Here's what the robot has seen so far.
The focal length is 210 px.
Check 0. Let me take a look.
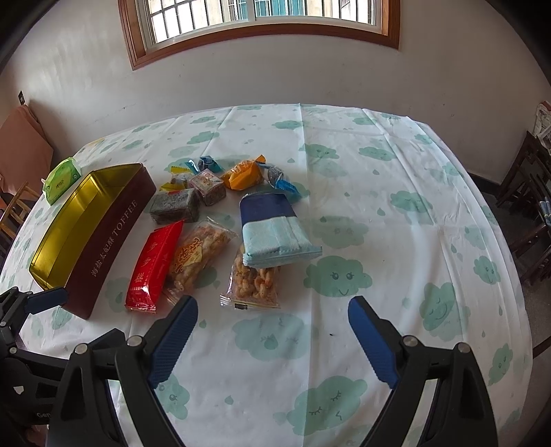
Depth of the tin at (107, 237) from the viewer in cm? 20.7 centimetres.
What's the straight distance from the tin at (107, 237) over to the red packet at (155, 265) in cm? 9.9 centimetres.
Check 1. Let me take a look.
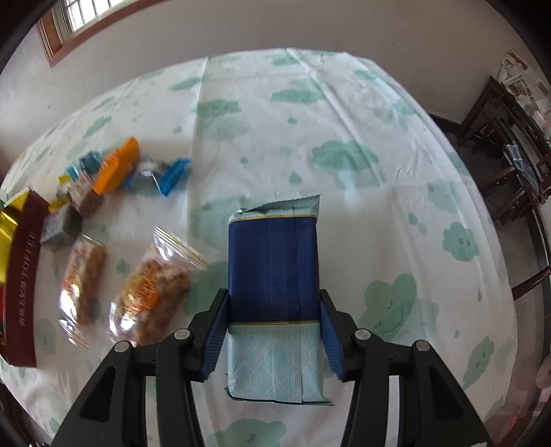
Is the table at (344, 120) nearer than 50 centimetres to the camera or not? Yes.
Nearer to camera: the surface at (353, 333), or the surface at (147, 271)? The surface at (353, 333).
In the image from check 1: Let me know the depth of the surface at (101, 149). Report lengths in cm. 20.7 centimetres.
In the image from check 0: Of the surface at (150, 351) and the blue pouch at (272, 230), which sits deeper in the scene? The blue pouch at (272, 230).
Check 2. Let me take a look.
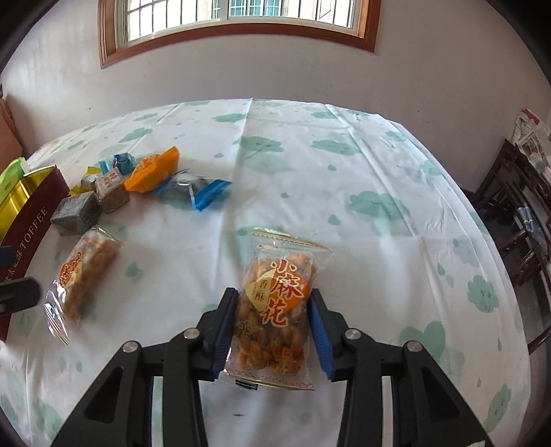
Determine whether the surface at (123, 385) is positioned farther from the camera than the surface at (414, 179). No.
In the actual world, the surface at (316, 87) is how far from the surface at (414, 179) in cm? 94.1 centimetres.
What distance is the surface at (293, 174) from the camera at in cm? 21.4 centimetres.
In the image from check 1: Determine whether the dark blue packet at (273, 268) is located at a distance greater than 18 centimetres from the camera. No.
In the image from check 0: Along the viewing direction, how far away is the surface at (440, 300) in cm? 16.4 centimetres.
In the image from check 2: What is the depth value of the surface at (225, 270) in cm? 14.0 centimetres.
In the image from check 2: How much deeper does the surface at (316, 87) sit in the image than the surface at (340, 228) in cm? 70.3 centimetres.
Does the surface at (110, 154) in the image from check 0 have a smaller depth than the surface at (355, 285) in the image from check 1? No.
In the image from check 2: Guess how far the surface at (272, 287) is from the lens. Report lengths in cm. 10.5 centimetres.
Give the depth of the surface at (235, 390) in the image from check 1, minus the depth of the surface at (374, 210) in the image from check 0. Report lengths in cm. -15.3 centimetres.
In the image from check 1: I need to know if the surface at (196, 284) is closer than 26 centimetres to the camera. Yes.
